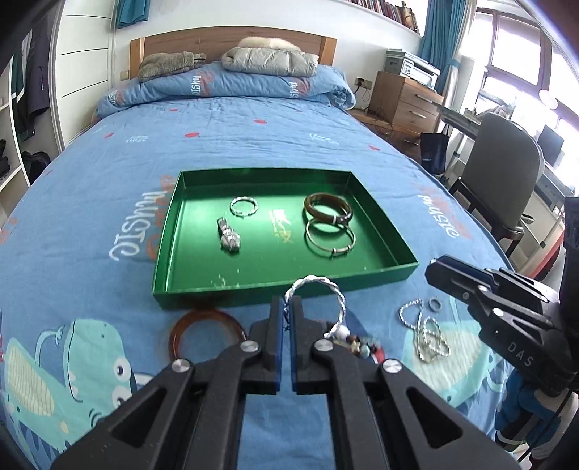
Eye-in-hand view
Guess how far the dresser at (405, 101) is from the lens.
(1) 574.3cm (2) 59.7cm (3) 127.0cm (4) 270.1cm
(3) 127.0cm
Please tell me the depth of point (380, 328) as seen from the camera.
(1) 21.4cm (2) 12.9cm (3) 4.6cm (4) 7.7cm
(1) 21.4cm
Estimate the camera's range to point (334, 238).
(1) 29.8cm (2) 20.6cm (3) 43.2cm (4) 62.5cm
(1) 29.8cm
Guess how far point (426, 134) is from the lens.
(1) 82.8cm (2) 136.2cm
(2) 136.2cm
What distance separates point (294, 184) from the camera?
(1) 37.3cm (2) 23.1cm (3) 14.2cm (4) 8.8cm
(1) 37.3cm
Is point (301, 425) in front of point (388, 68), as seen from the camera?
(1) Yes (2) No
(1) Yes
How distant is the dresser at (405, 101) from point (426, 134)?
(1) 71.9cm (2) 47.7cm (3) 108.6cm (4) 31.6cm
(4) 31.6cm
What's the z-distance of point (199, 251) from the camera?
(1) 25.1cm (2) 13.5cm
(1) 25.1cm
